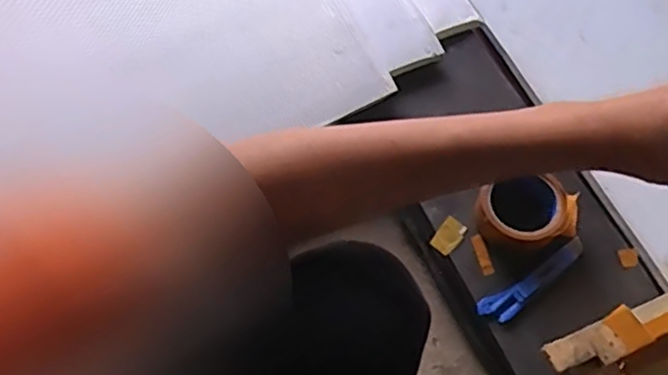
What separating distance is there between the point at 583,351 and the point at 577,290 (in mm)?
95

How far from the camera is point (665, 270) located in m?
0.715

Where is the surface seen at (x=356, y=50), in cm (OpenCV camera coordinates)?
(2.9, -17.5, 81.5)

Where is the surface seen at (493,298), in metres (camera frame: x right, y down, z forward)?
(0.176, 0.122, 0.700)

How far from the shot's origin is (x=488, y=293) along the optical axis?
705mm

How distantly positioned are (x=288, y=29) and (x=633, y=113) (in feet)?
1.917

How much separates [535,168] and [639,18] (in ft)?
2.149

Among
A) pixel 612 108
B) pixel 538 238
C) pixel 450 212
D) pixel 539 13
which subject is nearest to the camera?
pixel 612 108

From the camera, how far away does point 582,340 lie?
62.9 centimetres

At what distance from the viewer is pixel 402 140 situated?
1.070 feet

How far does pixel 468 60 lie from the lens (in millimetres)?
838

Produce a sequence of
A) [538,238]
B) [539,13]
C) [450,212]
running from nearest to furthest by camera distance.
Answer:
[538,238]
[450,212]
[539,13]

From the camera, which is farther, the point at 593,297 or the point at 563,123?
the point at 593,297

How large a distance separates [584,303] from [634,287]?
2.40 inches

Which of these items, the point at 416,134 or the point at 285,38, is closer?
the point at 416,134

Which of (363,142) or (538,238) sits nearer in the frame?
(363,142)

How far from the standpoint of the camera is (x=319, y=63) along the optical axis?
823 millimetres

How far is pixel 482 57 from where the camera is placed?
0.849 m

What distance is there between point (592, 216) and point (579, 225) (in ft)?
0.069

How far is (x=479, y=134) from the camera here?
331mm

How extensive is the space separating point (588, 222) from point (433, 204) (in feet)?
0.589

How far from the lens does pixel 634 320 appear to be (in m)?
0.638

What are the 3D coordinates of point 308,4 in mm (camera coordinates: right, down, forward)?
(-34, -240, 831)
